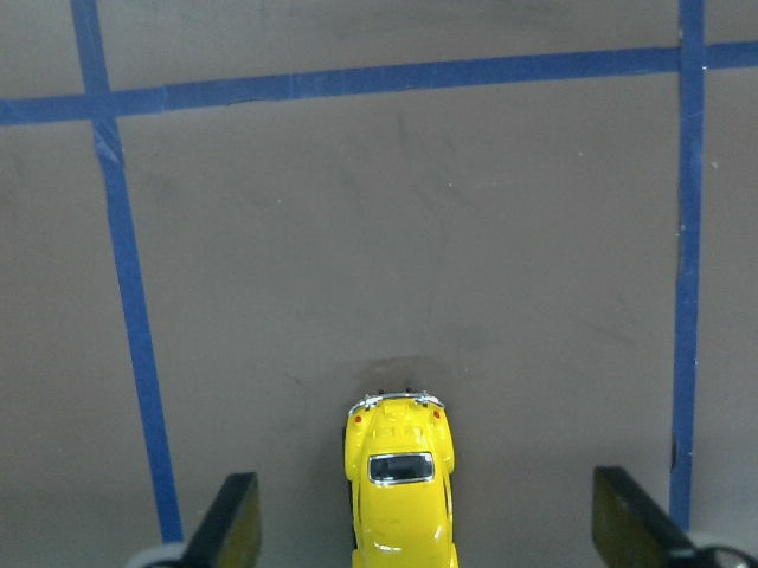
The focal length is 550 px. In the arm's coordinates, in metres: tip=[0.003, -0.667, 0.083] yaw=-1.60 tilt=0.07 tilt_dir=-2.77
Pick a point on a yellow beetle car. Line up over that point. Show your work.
Yellow beetle car: pixel (398, 440)
Where the gripper would land: (406, 395)
Offset right in the picture ≈ -0.004 m
Offset up in the picture ≈ -0.014 m
Picture right, in the arm's axes = (cos(yaw), sin(yaw)) = (cos(-1.60), sin(-1.60)) = (-0.029, -1.000)
Picture up, in the arm's axes = (-sin(yaw), cos(yaw)) = (1.000, -0.029)
Move = offset right × picture right + offset up × picture up = -0.004 × (-0.029, -1.000) + (-0.014) × (1.000, -0.029) = (-0.014, 0.004) m
New position = tip + move = (0.003, -0.667) + (-0.014, 0.004) = (-0.011, -0.663) m
Distance to move = √((-0.014)² + 0.004²) = 0.015 m
Lined up already (within 0.02 m)? 0.015 < 0.02, so yes
